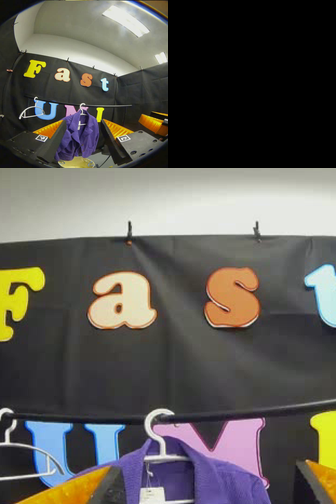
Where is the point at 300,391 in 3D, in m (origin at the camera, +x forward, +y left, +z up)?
(1.060, -0.429, -0.211)

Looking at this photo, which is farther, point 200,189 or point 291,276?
point 200,189

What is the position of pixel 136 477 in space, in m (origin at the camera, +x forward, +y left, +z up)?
(0.506, 0.054, -0.255)

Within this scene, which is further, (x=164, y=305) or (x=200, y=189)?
(x=200, y=189)

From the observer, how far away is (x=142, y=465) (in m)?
0.55

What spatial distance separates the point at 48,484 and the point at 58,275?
82.0cm

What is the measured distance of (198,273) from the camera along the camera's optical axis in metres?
1.22

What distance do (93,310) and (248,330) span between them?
530 millimetres

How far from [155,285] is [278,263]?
0.48 meters

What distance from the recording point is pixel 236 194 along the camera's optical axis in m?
1.70

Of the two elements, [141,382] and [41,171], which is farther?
[41,171]

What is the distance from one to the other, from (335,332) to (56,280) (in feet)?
3.37

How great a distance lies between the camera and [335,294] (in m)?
1.17

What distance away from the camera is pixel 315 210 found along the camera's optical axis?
64.85 inches

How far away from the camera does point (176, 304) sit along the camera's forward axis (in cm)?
117.2

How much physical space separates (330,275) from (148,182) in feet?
3.86

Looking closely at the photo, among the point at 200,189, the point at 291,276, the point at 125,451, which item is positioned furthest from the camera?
the point at 200,189

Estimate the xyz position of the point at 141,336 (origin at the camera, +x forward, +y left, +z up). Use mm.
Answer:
(1133, 89, -1)

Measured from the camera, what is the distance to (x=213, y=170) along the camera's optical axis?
178.5cm

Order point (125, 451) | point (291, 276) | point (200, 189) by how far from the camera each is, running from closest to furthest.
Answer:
point (125, 451) → point (291, 276) → point (200, 189)

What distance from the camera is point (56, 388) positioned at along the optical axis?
106.9 cm

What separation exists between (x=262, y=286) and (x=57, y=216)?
1.19 m

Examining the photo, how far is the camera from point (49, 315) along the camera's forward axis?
1.15 metres
